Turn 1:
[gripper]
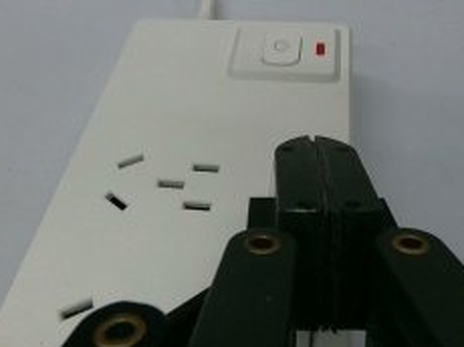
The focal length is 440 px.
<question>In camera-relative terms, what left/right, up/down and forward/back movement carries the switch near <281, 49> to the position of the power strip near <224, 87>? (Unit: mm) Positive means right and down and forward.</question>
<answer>(-19, 15, -8)</answer>
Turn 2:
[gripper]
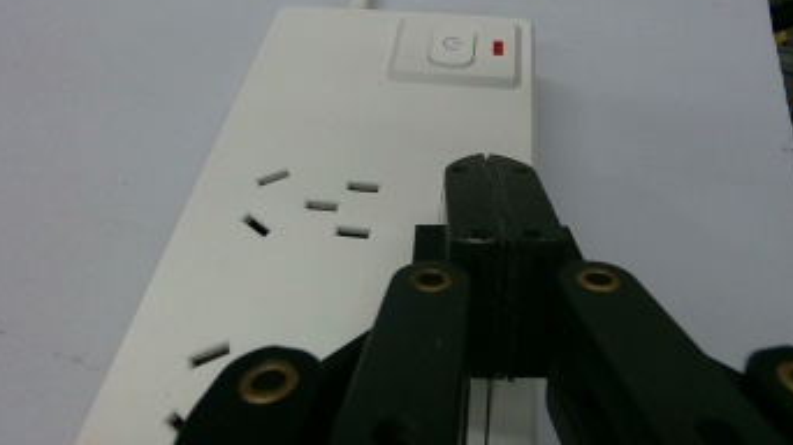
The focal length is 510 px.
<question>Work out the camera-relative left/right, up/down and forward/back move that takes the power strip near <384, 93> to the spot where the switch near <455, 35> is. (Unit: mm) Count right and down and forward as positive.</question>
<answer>(21, -19, 10)</answer>
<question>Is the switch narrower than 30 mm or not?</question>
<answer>yes</answer>
